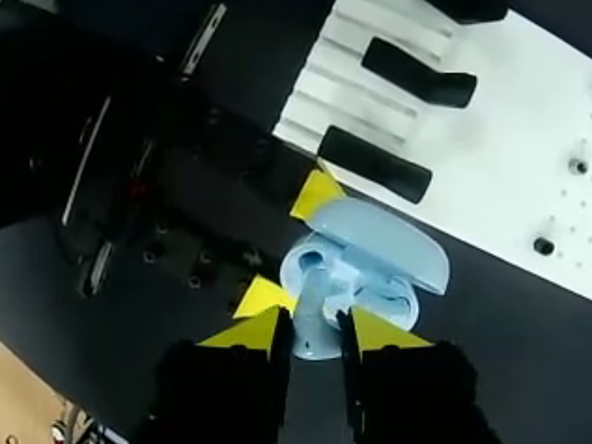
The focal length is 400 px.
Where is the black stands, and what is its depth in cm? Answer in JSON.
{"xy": [413, 75], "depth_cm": 22.8}
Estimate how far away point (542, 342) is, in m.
0.251
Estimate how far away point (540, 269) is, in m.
0.245
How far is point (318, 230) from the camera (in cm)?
12.2
